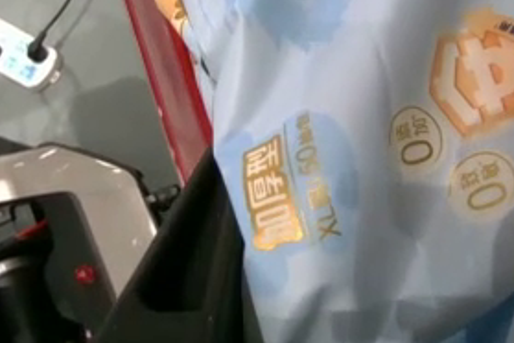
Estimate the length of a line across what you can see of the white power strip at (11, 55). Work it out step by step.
True span ≈ 8.7 cm
Edge pixels: (2, 73), (25, 33)
Span in the image = √((25 - 2)² + (73 - 33)²) = 46 px
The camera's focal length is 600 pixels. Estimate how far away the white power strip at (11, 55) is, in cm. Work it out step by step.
Distance from the camera = focal length × true span / span in the image = 600 × 8.7 / 46 = 113.5 cm
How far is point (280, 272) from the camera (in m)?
0.08
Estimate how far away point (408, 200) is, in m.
0.08
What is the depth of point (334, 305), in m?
0.08
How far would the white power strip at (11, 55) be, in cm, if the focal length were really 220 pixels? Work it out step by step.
Distance from the camera = focal length × true span / span in the image = 220 × 8.7 / 46 = 41.6 cm
